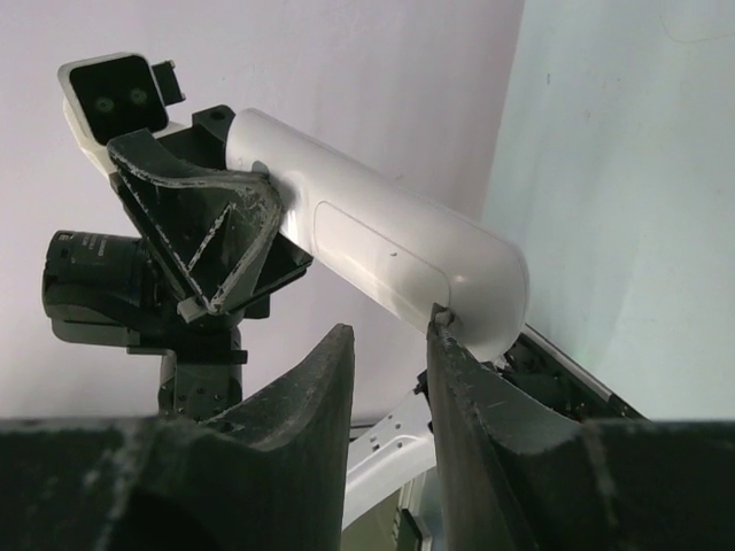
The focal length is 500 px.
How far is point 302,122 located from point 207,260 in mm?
454

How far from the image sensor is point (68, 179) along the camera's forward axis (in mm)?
601

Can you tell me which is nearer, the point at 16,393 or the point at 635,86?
the point at 635,86

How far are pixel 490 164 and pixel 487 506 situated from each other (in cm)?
69.7

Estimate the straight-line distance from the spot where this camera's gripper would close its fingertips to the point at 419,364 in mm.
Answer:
699

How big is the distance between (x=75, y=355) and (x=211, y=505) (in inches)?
29.24

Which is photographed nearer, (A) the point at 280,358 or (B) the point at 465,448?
(B) the point at 465,448

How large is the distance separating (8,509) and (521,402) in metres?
0.074

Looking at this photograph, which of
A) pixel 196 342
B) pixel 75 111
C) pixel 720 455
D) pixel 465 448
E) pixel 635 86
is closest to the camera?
pixel 720 455

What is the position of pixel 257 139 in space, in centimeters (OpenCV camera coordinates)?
(-4.2, -5.3, 19.4)

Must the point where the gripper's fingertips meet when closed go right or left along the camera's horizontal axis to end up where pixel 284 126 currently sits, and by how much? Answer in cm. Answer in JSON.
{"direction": "left", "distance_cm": 4.0}

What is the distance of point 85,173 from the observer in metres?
0.603

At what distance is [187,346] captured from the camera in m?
0.338

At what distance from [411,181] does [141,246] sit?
0.462 m

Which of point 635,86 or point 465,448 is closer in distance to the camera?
point 465,448

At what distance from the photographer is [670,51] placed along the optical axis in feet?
1.294

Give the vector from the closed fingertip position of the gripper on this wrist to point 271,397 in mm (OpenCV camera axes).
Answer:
(-24, 4, -60)

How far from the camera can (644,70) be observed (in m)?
0.418

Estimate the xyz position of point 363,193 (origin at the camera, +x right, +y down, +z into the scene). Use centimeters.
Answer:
(-0.1, -2.7, 16.4)

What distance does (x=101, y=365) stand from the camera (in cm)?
69.1

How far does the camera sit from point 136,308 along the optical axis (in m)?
0.311

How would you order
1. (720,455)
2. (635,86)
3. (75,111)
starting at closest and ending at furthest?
(720,455)
(75,111)
(635,86)

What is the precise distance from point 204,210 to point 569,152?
416 mm

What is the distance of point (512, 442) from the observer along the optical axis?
0.200 feet

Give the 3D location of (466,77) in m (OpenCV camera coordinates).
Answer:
(0.138, -0.274, 0.676)

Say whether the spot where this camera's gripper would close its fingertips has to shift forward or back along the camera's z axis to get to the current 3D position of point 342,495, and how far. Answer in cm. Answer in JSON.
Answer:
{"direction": "back", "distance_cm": 4.0}

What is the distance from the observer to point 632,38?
1.418ft
